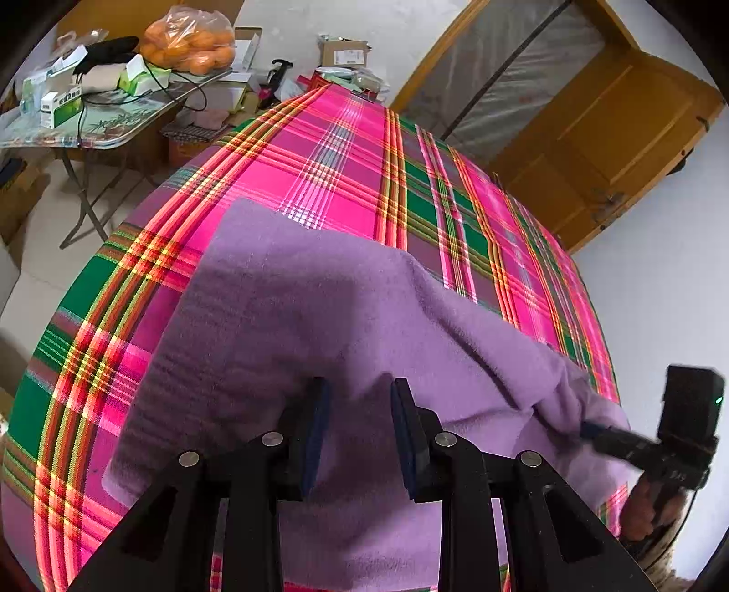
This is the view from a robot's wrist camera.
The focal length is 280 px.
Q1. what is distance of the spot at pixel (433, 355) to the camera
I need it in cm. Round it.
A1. Somewhere near 15cm.

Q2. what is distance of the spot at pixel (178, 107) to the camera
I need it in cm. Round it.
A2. Somewhere near 77cm.

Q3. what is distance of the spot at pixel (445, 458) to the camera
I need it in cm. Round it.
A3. Somewhere near 7cm.

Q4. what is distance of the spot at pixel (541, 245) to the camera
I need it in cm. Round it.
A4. Somewhere near 47cm.

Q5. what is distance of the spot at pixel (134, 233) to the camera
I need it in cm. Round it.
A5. Somewhere near 12cm.

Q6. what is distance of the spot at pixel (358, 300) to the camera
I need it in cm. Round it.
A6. Somewhere near 14cm.

